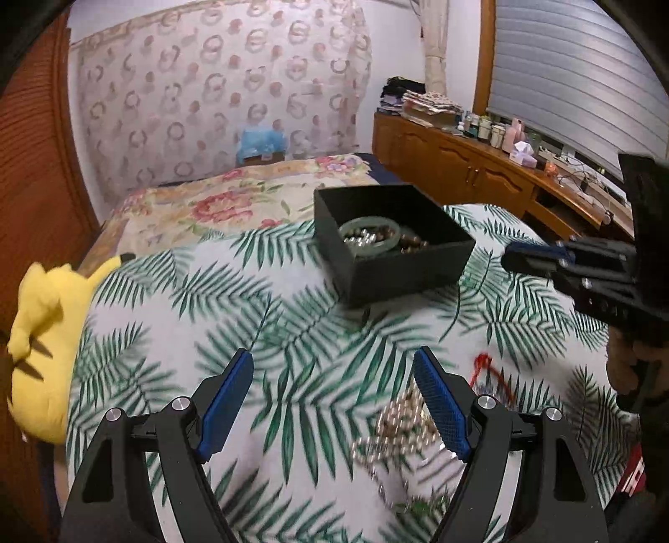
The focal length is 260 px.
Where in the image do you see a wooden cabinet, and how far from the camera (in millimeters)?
(481, 175), 1178 millimeters

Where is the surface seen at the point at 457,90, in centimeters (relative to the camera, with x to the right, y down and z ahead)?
(96.5, -152.2, 142.2)

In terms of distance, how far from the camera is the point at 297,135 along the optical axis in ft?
5.876

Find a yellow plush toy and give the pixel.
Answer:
(42, 334)

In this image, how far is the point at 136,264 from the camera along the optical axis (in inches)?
10.18

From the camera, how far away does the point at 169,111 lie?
1.243 m

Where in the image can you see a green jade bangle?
[368, 234]

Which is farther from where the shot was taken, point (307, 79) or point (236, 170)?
point (307, 79)

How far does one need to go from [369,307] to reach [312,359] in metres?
0.072

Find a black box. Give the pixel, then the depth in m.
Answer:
(402, 271), 0.212 m

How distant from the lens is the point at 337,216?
0.293 m

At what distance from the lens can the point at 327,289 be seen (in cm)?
24.3

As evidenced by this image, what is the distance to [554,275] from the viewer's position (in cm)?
12.3

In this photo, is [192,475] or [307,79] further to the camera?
[307,79]

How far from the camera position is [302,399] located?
16.7cm

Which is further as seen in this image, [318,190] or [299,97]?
[299,97]

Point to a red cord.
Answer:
(484,364)

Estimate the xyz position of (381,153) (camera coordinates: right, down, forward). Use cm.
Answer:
(41.3, -114.6, 202.5)

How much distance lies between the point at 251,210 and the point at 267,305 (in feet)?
2.624

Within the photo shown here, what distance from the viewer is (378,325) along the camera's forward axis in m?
0.217

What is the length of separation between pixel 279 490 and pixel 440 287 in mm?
232

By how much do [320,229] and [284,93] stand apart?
190.7 centimetres
